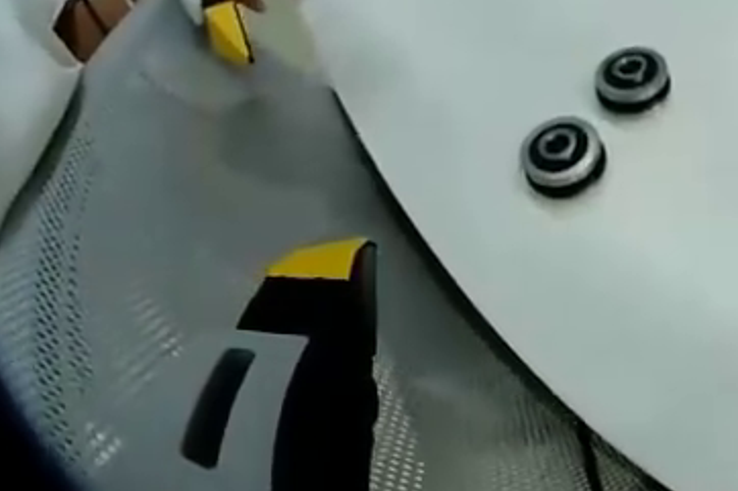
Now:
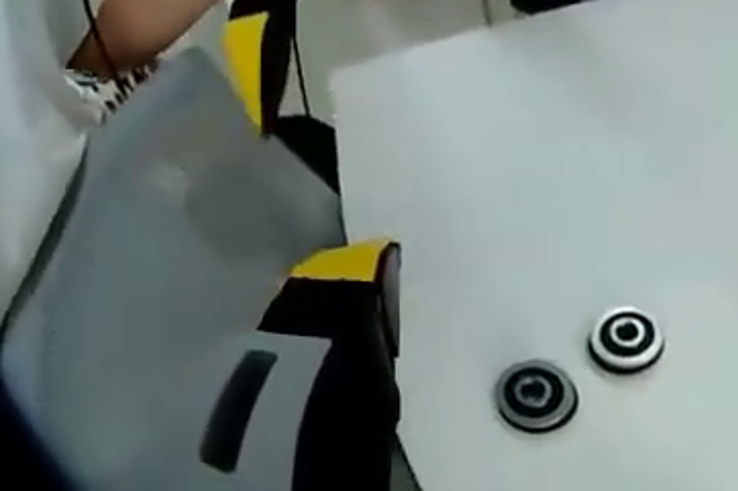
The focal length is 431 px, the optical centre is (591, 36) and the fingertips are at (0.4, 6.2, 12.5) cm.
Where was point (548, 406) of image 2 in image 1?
[573, 157]
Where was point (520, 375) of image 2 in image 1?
[543, 134]
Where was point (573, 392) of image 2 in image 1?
[597, 139]
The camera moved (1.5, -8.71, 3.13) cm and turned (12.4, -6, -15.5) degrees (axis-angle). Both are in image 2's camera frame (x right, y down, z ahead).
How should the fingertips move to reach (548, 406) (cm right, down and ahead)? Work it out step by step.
In image 1: (573, 157)
Lens distortion: too large to triangulate
Estimated depth ≈ 15.6 cm
Right of the camera ≈ -2.1 cm
Down from the camera ≈ 18.6 cm
From the fingertips = (right, down, depth) − fingertips = (-2.1, 18.6, 15.6) − (0.4, 6.2, 12.5) = (-2.5, 12.4, 3.1) cm
Between the fingers? no
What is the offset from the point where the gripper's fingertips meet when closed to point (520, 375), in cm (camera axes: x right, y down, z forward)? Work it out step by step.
In image 1: (543, 134)
Lens distortion: too large to triangulate
Estimated depth ≈ 17.3 cm
Right of the camera ≈ -3.7 cm
Down from the camera ≈ 17.9 cm
From the fingertips = (right, down, depth) − fingertips = (-3.7, 17.9, 17.3) − (0.4, 6.2, 12.5) = (-4.1, 11.7, 4.8) cm
Between the fingers? no
